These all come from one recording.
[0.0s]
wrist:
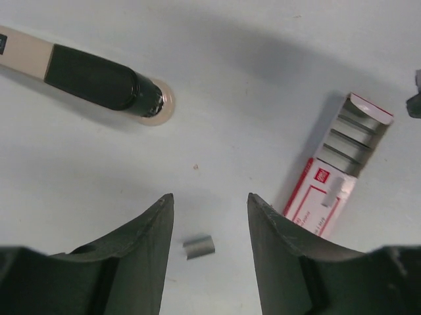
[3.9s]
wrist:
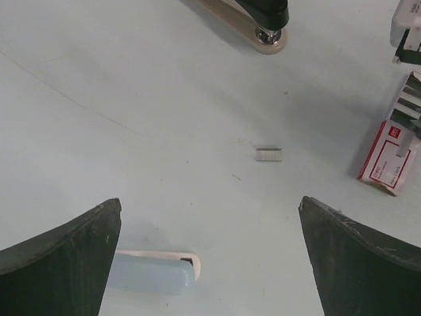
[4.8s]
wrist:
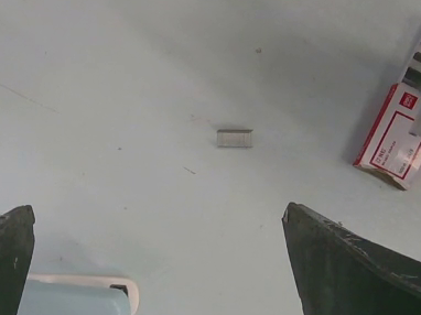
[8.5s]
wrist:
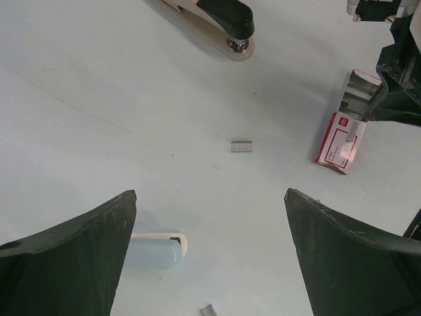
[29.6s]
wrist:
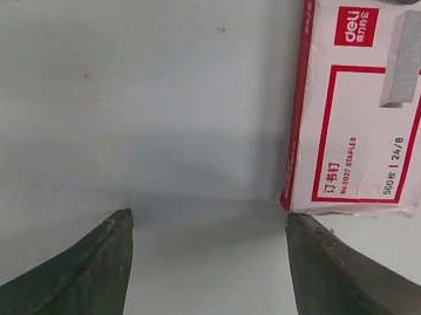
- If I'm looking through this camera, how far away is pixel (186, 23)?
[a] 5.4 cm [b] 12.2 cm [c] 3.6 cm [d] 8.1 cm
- [b] 12.2 cm
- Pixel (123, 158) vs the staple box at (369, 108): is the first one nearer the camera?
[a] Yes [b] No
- [b] No
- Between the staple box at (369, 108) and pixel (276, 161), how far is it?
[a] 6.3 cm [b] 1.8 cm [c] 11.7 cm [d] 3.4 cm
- [d] 3.4 cm
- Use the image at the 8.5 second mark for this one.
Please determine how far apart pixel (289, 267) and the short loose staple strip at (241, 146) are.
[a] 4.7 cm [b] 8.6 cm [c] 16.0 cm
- [c] 16.0 cm
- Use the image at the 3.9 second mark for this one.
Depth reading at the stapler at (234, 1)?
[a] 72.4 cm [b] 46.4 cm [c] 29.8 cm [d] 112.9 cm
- [c] 29.8 cm
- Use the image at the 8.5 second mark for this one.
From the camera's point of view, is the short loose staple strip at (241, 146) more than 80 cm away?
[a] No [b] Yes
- [a] No
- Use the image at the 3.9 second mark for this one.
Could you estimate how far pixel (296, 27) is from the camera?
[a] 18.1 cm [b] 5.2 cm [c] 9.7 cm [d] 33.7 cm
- [d] 33.7 cm
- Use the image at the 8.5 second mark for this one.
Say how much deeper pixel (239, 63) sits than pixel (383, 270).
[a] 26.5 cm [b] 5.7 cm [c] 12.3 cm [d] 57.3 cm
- [a] 26.5 cm
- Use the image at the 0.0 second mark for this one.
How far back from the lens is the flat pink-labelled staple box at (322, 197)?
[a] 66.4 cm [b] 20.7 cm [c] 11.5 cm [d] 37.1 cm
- [b] 20.7 cm
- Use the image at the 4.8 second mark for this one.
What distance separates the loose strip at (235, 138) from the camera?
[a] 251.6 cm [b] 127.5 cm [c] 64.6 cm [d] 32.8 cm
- [d] 32.8 cm
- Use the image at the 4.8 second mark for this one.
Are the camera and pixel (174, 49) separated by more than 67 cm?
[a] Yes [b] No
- [b] No
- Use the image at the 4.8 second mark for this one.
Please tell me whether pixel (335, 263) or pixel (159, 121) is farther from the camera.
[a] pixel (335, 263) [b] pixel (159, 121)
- [b] pixel (159, 121)
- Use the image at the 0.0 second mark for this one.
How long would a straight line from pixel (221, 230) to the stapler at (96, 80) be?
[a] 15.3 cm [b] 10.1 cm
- [a] 15.3 cm
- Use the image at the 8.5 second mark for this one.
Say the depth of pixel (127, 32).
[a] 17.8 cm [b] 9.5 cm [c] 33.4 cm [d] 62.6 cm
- [c] 33.4 cm
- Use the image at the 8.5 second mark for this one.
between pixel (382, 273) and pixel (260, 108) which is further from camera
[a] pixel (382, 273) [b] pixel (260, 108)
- [b] pixel (260, 108)
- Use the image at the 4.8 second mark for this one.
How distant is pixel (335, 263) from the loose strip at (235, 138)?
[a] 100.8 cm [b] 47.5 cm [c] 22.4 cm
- [c] 22.4 cm
